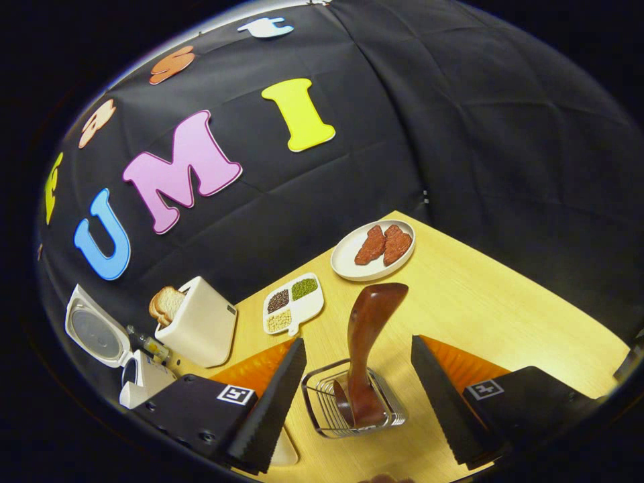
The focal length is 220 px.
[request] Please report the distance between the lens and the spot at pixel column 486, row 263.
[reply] 285 millimetres
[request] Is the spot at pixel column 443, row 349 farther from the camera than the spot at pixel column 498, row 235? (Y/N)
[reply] N
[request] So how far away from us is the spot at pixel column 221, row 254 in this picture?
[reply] 654 millimetres
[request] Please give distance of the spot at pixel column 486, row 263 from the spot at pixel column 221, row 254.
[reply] 710 millimetres
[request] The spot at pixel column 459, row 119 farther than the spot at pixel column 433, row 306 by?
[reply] 206 millimetres
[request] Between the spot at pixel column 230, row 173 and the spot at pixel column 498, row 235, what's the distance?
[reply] 960 millimetres
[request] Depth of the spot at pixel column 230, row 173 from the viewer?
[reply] 591 millimetres
